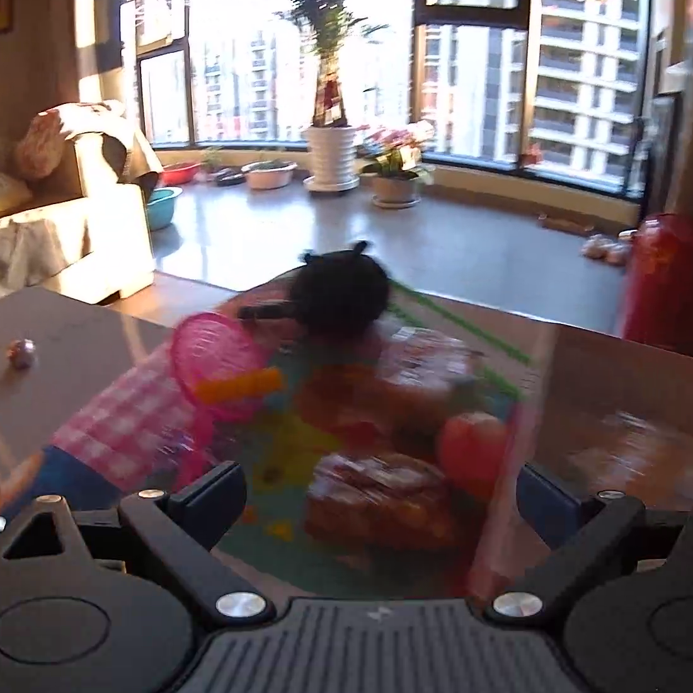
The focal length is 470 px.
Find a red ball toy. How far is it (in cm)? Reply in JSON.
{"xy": [477, 441], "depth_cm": 23.3}
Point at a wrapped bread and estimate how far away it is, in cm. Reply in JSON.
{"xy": [424, 360], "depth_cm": 31.4}
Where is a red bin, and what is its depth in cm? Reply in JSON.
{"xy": [688, 278], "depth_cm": 67.4}
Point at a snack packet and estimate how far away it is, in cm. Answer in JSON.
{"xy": [380, 498], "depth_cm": 24.1}
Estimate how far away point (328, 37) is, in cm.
230.8
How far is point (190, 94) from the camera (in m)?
3.177
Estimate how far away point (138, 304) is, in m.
1.561
